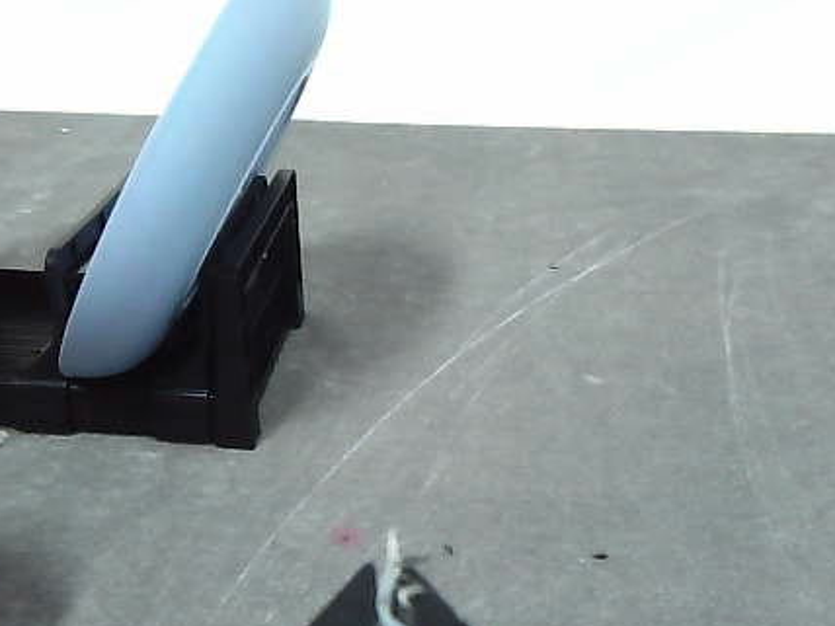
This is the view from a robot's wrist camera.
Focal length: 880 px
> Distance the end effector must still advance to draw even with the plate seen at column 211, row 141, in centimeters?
16.6
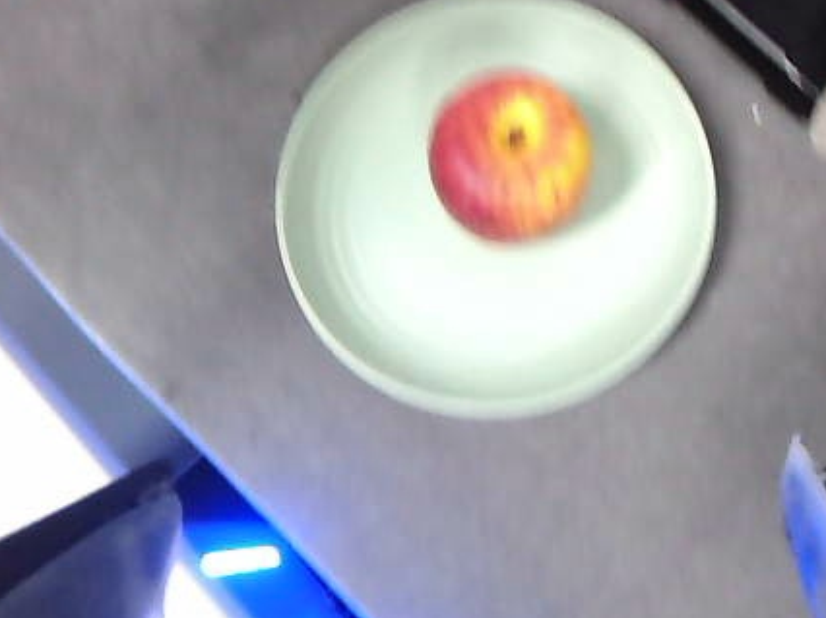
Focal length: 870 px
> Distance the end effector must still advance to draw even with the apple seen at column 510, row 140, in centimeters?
24.6
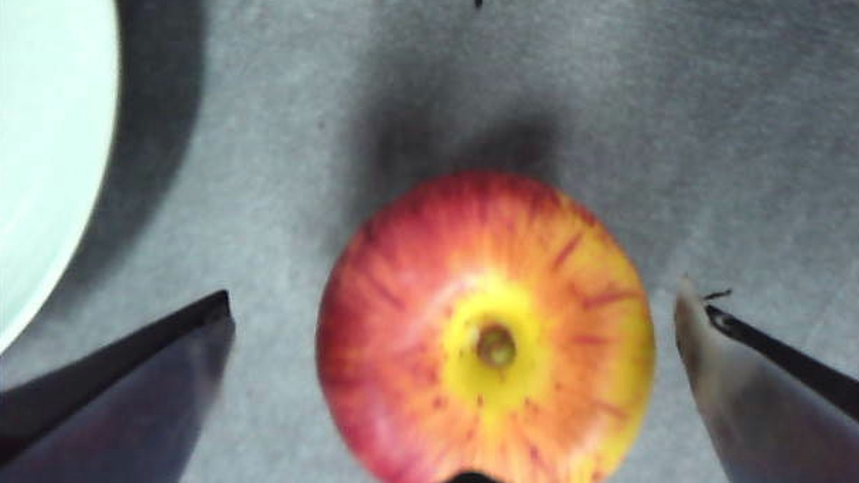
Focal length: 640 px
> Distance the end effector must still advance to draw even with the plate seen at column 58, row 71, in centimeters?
6.0
